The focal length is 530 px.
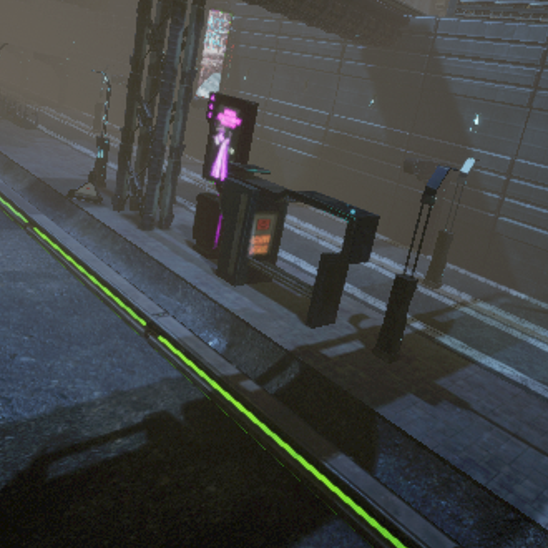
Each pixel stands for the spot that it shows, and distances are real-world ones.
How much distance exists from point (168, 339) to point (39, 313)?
4.06 meters

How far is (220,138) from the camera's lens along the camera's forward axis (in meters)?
19.6

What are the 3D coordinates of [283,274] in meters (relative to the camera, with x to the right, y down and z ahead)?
(0.38, -0.06, 17.87)

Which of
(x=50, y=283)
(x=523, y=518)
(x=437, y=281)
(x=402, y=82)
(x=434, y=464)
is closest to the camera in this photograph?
(x=523, y=518)

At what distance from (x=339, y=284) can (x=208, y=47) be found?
1190 inches

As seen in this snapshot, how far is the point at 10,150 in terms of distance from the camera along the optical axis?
31.7 meters

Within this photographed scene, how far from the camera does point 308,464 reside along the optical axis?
39.0ft

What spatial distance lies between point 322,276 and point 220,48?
95.8ft

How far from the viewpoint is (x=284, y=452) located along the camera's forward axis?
12.2m

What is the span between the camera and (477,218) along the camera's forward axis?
25246 millimetres

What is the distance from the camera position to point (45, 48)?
2459 inches

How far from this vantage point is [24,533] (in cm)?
954

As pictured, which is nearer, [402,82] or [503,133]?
[503,133]

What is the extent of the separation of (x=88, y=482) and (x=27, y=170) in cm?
2161

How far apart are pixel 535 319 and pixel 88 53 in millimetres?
51566

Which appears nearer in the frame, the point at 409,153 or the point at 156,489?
the point at 156,489

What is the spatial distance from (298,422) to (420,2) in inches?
1530

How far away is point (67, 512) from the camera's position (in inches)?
396

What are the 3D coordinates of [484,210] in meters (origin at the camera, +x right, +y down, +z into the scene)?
(10.39, -3.21, 25.15)

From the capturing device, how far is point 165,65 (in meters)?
19.9

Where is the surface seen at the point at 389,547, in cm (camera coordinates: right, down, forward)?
(218, 496, 1017)

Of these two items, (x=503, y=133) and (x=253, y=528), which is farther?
(x=503, y=133)

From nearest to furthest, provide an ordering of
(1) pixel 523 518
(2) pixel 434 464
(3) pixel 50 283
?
(1) pixel 523 518 → (2) pixel 434 464 → (3) pixel 50 283
